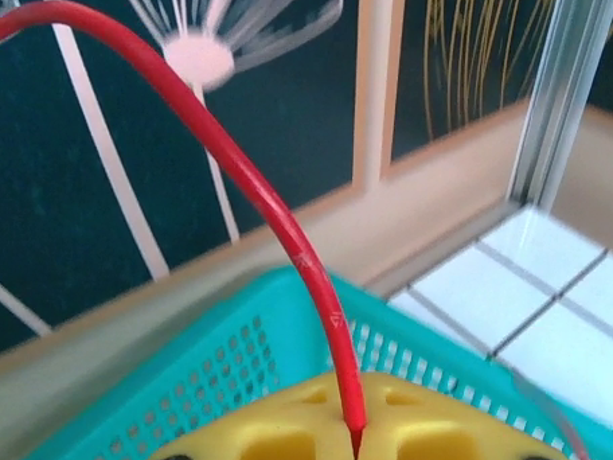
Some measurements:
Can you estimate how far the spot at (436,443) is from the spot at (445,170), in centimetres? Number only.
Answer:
45.5
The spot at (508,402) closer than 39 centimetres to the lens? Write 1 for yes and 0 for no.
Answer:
1
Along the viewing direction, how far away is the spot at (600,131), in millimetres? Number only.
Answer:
532
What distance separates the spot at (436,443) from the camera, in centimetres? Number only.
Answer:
7.3
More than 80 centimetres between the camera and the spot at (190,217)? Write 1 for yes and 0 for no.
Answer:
0
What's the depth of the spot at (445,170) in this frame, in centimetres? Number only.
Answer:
50.4
